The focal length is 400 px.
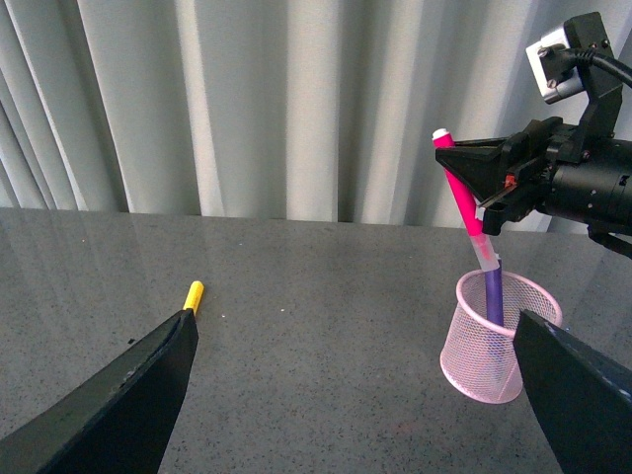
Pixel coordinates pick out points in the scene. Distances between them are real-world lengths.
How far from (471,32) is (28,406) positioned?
2.155 ft

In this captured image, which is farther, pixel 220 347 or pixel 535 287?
pixel 220 347

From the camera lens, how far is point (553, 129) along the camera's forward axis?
0.274 meters

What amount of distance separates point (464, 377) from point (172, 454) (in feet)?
0.881

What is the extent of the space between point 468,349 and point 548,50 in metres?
0.244

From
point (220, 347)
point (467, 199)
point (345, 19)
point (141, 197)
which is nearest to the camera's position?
point (467, 199)

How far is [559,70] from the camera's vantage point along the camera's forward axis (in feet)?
0.777

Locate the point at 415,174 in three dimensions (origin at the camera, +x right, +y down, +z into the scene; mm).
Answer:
(162, -112, 643)

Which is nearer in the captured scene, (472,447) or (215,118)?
(472,447)

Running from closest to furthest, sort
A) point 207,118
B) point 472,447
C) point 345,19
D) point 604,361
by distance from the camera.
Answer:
point 604,361 < point 472,447 < point 345,19 < point 207,118

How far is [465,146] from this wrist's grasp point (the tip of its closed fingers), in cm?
23.0

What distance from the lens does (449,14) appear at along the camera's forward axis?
51.4 cm

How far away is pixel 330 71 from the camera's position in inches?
20.92

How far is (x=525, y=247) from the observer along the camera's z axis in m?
0.626

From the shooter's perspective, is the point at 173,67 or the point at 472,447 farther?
the point at 173,67

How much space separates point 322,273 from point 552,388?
45.7 cm

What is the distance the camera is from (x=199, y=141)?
0.594 m

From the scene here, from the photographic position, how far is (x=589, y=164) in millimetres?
243

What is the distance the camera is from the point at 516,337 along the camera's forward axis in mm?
100

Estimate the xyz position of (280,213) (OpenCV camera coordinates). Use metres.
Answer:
(-0.062, -0.051, 0.701)

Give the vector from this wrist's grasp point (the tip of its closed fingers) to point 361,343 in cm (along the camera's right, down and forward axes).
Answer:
(4.1, 8.8, 32.9)

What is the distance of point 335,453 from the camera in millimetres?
324

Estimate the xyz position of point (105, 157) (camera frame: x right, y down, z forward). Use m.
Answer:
(-0.348, -0.141, 0.647)

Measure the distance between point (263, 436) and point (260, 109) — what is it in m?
0.451

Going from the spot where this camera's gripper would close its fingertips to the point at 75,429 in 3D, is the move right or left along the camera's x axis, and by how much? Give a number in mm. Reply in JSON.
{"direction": "left", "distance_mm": 46}

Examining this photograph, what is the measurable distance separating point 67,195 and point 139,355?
691mm

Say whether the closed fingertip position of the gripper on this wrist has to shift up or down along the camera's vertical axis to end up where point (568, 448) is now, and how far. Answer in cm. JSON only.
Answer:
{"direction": "down", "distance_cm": 2.2}
